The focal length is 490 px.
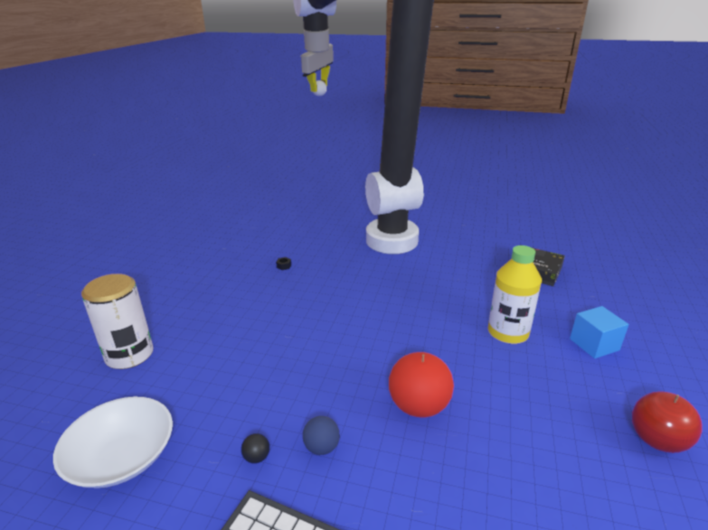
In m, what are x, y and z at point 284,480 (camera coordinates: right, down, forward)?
(-0.076, 0.236, 0.531)

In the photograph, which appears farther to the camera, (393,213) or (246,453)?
(393,213)

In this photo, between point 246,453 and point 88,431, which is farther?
point 88,431

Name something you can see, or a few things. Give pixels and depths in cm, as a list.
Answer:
- cube (599, 331): 68.0 cm
- can (118, 320): 64.3 cm
- ball (255, 448): 53.4 cm

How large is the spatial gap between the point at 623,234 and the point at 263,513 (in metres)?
0.92

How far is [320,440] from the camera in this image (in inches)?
21.11

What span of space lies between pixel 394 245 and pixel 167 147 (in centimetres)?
99.9

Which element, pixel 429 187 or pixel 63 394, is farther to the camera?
pixel 429 187

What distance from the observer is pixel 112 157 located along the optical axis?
1.50 metres

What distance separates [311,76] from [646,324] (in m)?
0.96

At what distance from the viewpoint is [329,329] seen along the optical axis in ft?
2.50

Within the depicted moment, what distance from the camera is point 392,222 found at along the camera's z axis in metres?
0.95

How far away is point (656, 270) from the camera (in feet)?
2.98

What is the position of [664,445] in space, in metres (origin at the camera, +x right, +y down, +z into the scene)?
(0.341, 0.199, 0.537)

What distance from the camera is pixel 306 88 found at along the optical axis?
2421 mm

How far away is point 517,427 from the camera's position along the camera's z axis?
59.2 centimetres

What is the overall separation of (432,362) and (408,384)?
0.04 meters

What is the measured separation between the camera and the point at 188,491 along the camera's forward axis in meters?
0.52
